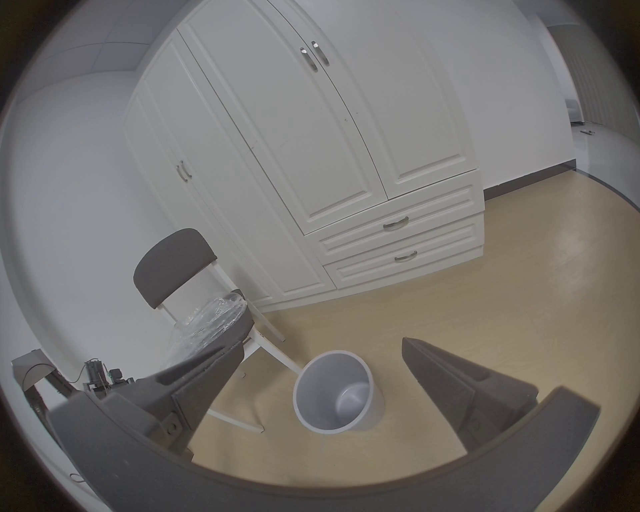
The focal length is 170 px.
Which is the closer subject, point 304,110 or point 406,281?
point 304,110

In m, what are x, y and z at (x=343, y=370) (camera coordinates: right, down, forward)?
(0.076, 0.368, 0.497)

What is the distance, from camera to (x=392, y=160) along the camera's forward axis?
0.546 m

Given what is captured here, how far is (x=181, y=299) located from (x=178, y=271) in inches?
24.60

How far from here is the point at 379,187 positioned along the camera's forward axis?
2.008 ft

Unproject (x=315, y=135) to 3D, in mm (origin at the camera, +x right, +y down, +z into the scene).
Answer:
(-17, -435, 546)

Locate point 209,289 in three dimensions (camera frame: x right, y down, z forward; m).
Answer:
(-0.897, 0.271, 1.246)

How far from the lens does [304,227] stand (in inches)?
30.40

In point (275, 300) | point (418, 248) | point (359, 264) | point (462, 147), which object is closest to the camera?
point (462, 147)

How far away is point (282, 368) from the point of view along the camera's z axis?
2.538 ft

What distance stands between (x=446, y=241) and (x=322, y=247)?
57.0cm

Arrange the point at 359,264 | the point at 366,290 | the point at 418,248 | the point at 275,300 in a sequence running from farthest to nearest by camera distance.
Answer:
the point at 275,300 → the point at 366,290 → the point at 359,264 → the point at 418,248

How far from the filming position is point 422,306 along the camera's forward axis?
67.9 cm

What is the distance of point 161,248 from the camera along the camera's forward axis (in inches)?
22.16

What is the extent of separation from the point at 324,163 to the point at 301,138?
0.126 metres

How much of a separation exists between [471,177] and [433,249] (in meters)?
0.346

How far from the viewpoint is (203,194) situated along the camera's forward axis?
2.493 feet

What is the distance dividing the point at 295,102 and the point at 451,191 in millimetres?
665

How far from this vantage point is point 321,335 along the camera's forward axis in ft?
2.757

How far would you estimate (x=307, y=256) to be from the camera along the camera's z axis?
864mm

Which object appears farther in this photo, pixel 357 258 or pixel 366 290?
pixel 366 290

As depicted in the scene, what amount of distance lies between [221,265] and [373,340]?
0.985 m

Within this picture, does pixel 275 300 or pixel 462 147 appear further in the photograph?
pixel 275 300
